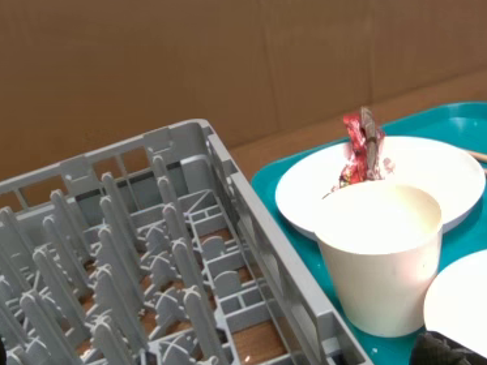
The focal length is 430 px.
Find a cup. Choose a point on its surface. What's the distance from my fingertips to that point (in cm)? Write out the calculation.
Where the fingertips would meet: pixel (204, 348), depth ≈ 9.5 cm
Cup: pixel (380, 223), depth ≈ 28.1 cm
Forward = object depth - fingertip depth = 28.1 - 9.5 = 18.6 cm
Right of the fingertips ≈ 11.5 cm
Down from the fingertips ≈ -1.7 cm
Total distance = √(forward² + right² + down²) = √(18.6² + 11.5² + (-1.7)²) = 21.9 cm
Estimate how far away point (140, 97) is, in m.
0.573
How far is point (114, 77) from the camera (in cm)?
55.6
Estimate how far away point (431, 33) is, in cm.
59.9
